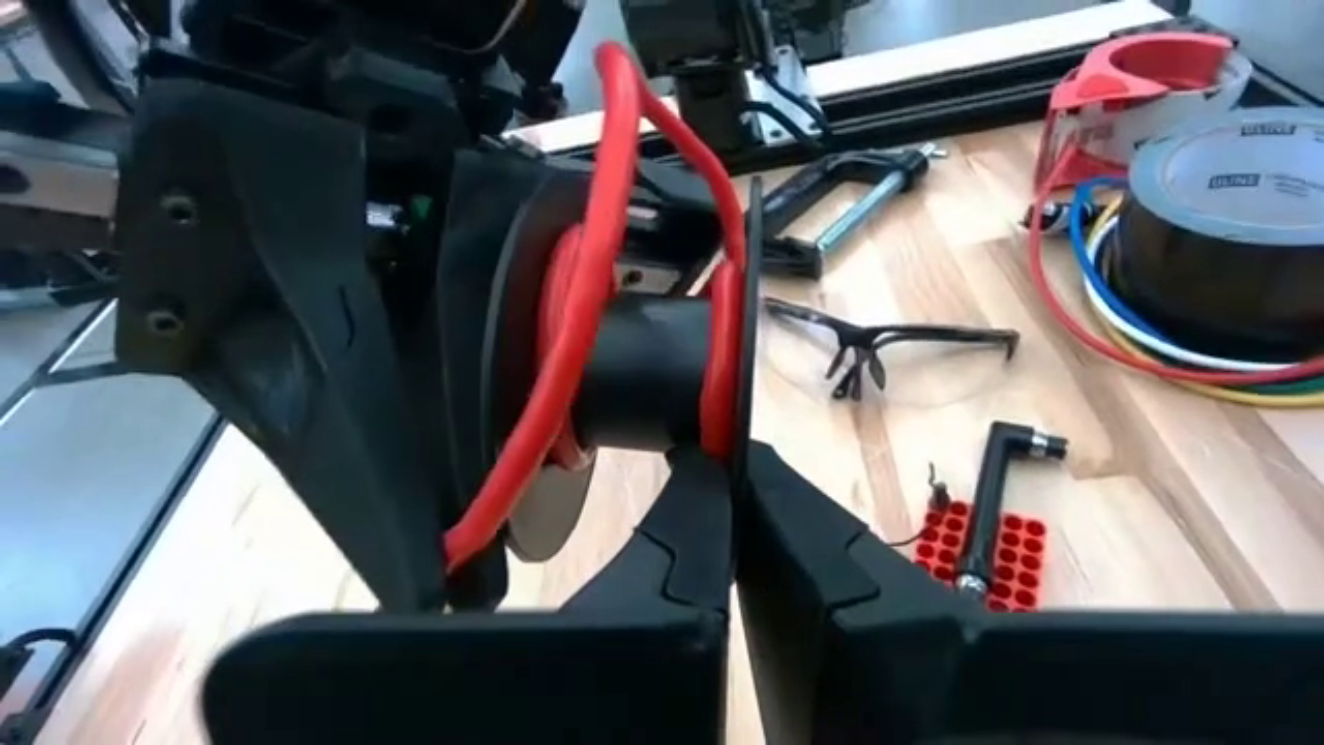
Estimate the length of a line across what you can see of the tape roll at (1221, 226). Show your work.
True size: about 12.1 cm
Edges: (1217, 116), (1217, 354)
Size in the image = 354 - 116 = 238 px
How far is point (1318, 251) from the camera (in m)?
0.271
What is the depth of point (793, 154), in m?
0.529
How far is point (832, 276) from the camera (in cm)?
43.1
